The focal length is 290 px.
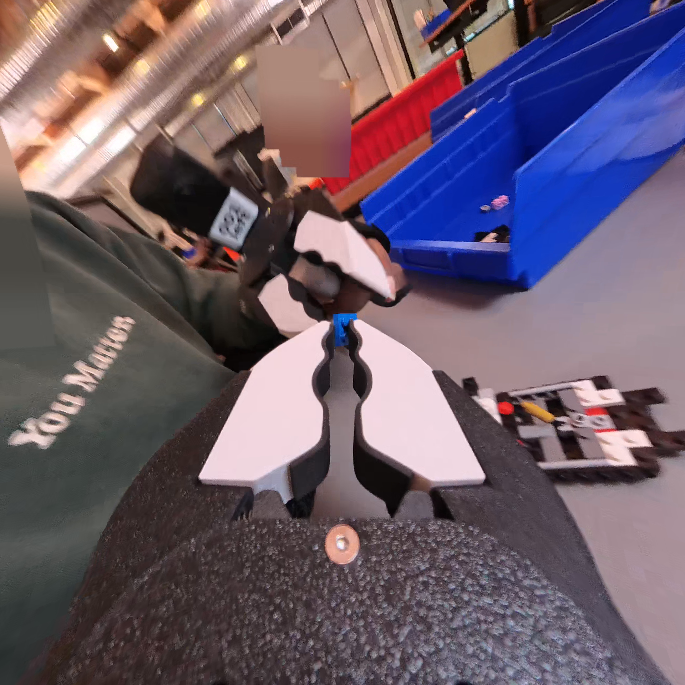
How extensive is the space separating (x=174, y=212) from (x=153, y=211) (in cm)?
1.2

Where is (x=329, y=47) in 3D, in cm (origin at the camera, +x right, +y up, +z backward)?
(-21.4, 498.5, -485.2)

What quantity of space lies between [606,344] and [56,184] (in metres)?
6.374

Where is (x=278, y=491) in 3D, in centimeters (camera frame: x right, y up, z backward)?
(-1.5, -3.4, -6.6)

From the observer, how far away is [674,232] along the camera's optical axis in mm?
212

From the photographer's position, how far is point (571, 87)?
34.1 centimetres

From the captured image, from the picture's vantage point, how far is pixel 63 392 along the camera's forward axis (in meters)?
0.196

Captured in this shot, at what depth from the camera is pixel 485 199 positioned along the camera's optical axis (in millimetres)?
410

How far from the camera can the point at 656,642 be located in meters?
0.099

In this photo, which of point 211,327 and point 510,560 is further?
point 211,327

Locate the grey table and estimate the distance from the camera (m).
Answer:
[556, 333], 0.205 m

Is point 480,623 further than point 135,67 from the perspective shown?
No

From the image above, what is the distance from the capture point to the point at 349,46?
4.873 m

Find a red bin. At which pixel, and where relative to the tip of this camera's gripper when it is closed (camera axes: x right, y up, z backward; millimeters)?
(400, 126), offset (145, 531, -571)

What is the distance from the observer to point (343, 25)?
474.7 cm

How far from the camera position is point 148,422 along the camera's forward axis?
233mm

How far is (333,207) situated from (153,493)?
0.546 ft

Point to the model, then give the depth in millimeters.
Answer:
(578, 426), 147 millimeters

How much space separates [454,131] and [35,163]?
20.172 feet

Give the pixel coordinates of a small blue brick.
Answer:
(344,330)

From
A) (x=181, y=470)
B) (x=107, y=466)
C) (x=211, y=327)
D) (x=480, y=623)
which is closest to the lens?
(x=480, y=623)

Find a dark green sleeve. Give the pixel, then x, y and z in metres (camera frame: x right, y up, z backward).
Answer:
(92, 333), at (-0.205, 0.007, -0.235)
